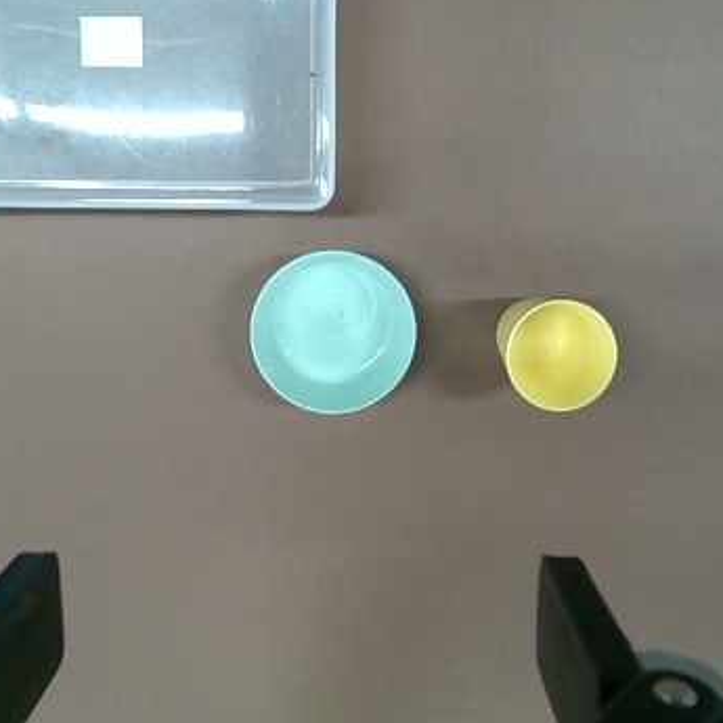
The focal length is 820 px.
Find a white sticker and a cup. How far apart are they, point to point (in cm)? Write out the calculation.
White sticker: at (107, 38), depth ~ 59.3 cm
Cup: at (556, 342), depth ~ 57.4 cm
Offset across the image ~ 39.2 cm
Depth offset = 59.3 - 57.4 = 1.9 cm
Total distance = sqrt(offset across the image**2 + depth offset**2) = sqrt(39.2**2 + 1.9**2) = 39.2 cm
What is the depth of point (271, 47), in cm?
59.7
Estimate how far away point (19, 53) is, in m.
0.592
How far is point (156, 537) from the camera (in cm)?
64.3
